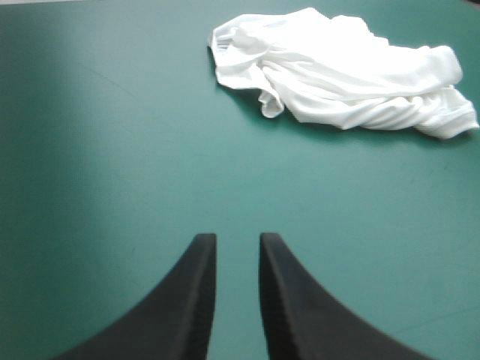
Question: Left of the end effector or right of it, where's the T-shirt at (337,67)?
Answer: Right

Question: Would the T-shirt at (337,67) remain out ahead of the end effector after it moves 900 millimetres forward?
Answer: No

